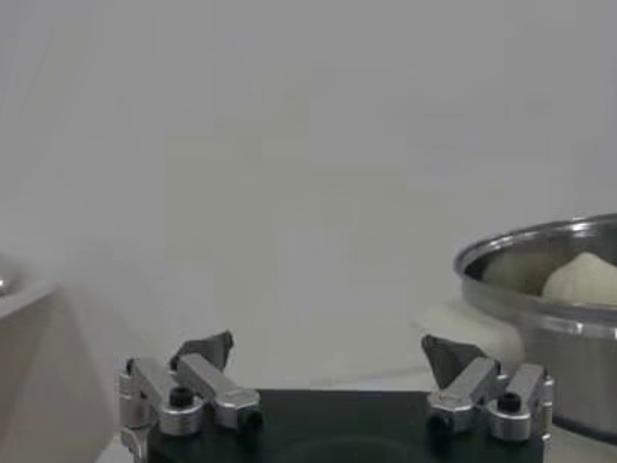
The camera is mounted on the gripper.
**Compute the depth of pixel <350, 221> in camera coordinates.**
About 0.650 m.

**Estimate the distance between the camera and pixel <210, 298>.**
About 0.667 m.

**Measure pixel <129, 353> to pixel <533, 235>, straight line.**
About 0.532 m.

